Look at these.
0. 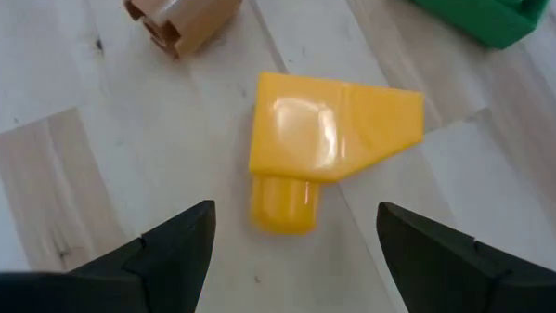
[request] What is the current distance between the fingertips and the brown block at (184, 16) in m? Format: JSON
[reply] {"value_m": 0.09}
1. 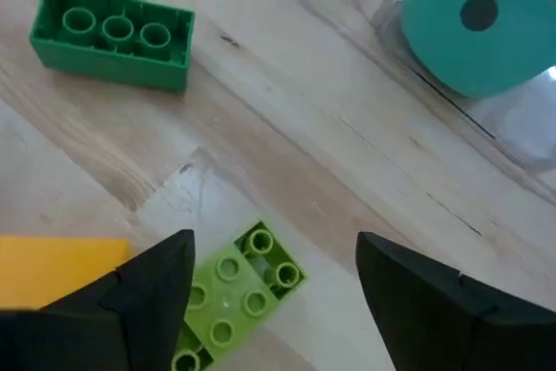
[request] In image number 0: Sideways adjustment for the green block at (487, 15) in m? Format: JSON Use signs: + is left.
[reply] {"left_m": -0.09}
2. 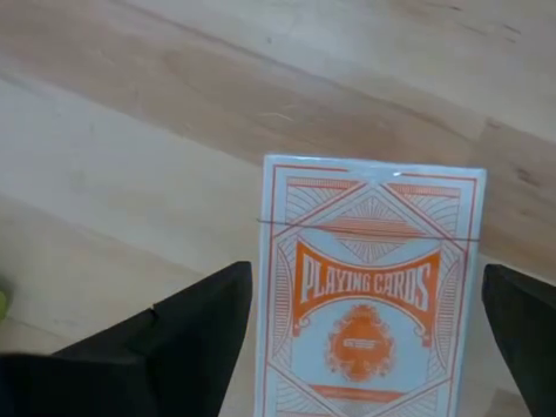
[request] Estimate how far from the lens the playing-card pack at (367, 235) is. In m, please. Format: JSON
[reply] {"value_m": 0.11}
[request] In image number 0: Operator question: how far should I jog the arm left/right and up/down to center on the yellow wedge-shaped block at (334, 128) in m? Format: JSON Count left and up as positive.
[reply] {"left_m": -0.01, "up_m": 0.03}
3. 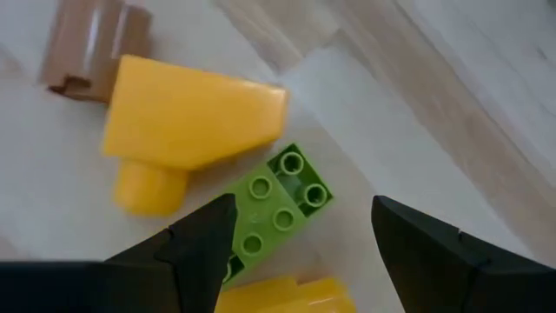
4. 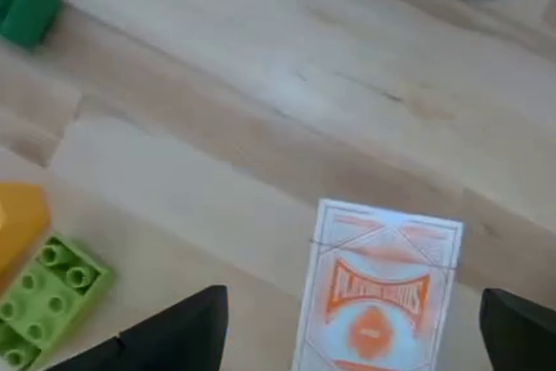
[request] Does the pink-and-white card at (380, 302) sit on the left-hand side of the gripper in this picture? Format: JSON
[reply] {"value": false}
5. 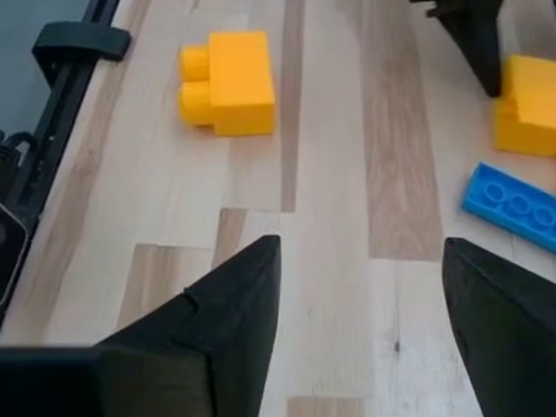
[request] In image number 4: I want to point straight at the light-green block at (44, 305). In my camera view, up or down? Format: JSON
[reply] {"value": "down"}
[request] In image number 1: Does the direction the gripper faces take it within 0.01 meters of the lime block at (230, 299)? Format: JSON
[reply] {"value": false}
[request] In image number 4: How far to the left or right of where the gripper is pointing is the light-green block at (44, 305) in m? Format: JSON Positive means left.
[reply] {"left_m": 0.14}
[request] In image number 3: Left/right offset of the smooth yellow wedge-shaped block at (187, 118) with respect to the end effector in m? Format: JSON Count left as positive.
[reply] {"left_m": 0.04}
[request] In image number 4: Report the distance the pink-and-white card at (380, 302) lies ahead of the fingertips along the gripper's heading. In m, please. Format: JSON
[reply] {"value_m": 0.09}
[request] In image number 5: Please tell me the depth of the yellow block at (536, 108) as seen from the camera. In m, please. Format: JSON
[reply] {"value_m": 0.31}
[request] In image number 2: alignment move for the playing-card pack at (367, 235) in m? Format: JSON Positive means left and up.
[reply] {"left_m": 0.00, "up_m": 0.01}
